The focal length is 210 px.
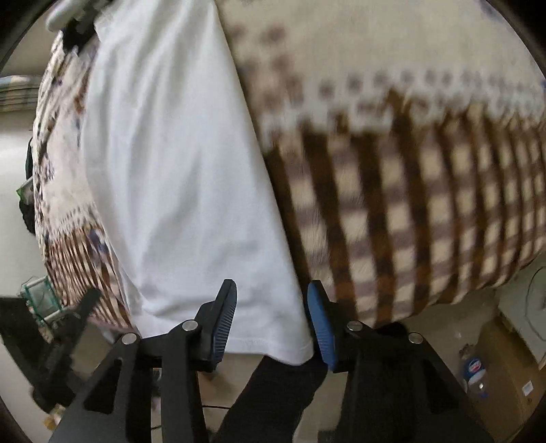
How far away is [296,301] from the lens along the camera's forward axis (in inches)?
6.95

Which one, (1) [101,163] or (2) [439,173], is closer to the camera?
(2) [439,173]

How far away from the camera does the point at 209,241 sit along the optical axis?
0.180m

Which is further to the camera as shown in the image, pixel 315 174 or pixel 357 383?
pixel 315 174

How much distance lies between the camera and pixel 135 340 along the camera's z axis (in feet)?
0.214

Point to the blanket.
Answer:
(426, 190)

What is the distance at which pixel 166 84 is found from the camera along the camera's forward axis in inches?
5.80

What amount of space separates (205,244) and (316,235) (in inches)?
3.80

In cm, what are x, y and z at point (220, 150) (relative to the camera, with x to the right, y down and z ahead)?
(-3.9, -6.4, 15.5)

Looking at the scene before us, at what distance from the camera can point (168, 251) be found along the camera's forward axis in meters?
0.197

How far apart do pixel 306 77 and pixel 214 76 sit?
77 millimetres

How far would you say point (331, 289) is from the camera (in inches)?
6.93

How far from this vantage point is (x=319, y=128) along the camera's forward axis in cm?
14.2

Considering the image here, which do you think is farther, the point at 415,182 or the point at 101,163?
the point at 101,163

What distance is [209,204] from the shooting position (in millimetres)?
170

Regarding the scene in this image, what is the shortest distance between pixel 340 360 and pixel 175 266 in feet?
0.602

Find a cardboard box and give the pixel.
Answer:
[504,367]

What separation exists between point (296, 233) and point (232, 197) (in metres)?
0.059

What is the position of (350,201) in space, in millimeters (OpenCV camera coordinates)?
(63, -23, 151)

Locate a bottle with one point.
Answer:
[472,366]
